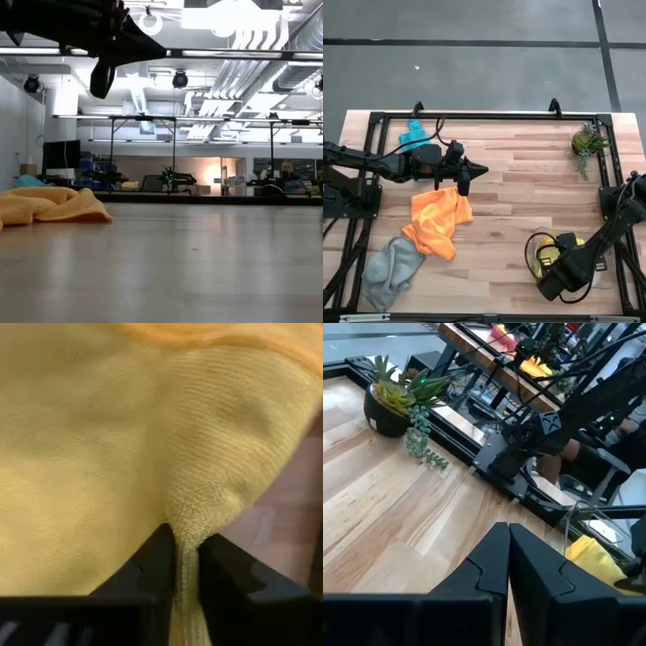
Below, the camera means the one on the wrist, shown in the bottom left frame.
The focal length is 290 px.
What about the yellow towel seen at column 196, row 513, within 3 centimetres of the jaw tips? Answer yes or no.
yes
